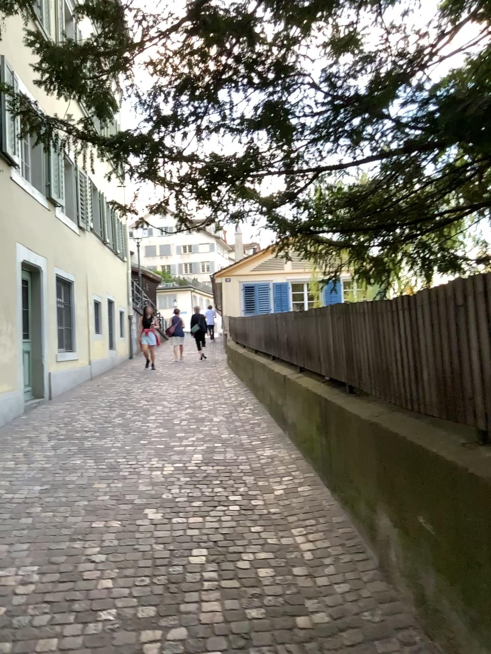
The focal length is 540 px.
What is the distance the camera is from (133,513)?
12.4 feet

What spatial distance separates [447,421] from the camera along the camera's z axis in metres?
2.34

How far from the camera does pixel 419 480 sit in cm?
231

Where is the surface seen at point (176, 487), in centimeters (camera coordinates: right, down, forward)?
(-54, 133, 429)

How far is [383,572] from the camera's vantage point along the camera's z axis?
2758 millimetres

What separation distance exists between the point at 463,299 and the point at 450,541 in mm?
916

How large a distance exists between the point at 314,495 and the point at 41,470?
7.77ft

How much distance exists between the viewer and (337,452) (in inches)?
147

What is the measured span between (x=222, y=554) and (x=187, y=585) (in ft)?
1.28

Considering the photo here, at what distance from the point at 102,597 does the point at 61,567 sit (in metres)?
0.43

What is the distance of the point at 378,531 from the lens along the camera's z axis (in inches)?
113

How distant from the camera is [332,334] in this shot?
422 centimetres

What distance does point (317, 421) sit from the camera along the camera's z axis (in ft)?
14.2

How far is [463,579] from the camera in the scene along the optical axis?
1909 millimetres

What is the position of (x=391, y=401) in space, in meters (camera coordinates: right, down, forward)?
(0.82, 0.45, 3.04)

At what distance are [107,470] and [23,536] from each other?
1.34m

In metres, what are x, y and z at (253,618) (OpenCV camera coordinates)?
(0.04, 1.37, 2.51)
